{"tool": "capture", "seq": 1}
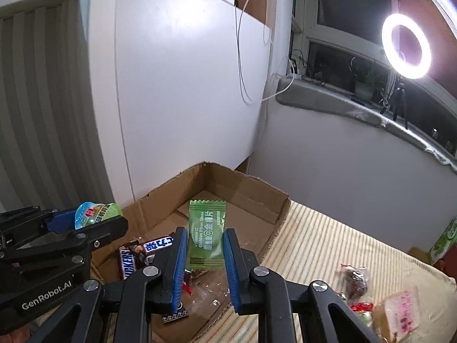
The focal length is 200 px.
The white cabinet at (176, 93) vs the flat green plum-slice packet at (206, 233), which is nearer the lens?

The flat green plum-slice packet sits closer.

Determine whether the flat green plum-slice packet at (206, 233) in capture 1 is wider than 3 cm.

No.

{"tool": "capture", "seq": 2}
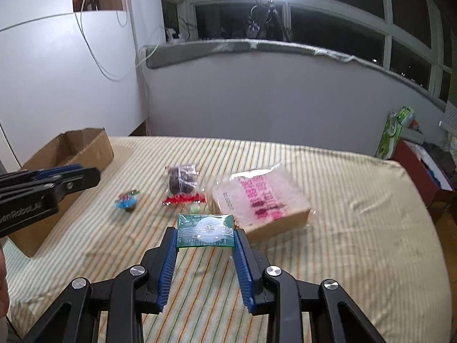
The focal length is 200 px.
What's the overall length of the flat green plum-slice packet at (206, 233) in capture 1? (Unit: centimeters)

I make the flat green plum-slice packet at (206, 233) in capture 1 about 4.2 cm.

